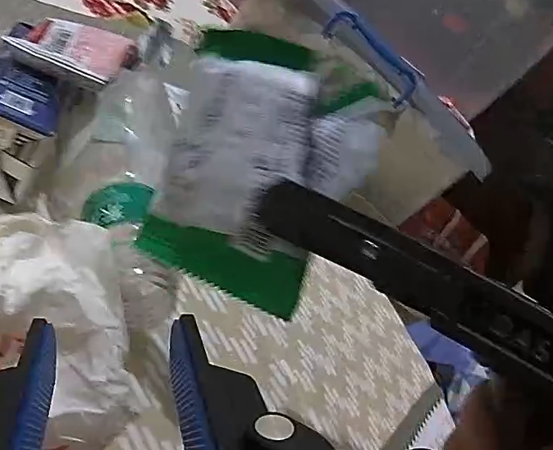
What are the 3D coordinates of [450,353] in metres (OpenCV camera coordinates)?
(0.398, 0.271, 1.041)

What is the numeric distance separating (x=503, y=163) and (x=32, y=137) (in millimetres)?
1430

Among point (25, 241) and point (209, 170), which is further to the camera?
point (209, 170)

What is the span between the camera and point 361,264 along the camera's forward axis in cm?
15.3

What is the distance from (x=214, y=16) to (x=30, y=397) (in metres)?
1.197

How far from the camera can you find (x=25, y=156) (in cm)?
20.3

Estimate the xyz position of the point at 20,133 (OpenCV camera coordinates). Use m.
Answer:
(-0.109, -0.040, 0.195)

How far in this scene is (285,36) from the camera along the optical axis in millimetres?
719

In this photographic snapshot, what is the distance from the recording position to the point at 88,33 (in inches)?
10.32

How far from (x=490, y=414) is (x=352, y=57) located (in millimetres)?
602

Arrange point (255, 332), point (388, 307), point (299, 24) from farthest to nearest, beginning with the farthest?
point (299, 24)
point (388, 307)
point (255, 332)

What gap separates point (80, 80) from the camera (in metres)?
0.222

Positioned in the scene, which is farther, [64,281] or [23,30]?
[23,30]

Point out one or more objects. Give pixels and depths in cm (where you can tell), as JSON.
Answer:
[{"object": "blue-and-white carton", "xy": [6, 131], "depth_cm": 19.2}, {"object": "clear plastic bottle", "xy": [130, 172]}, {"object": "red-and-white packet", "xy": [80, 45], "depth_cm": 24.5}, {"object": "crumpled white paper bag", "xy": [56, 312]}]

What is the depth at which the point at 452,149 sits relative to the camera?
0.696m

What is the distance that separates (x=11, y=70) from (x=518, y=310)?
23.1 centimetres

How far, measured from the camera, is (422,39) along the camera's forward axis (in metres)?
0.732

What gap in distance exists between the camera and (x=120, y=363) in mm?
140
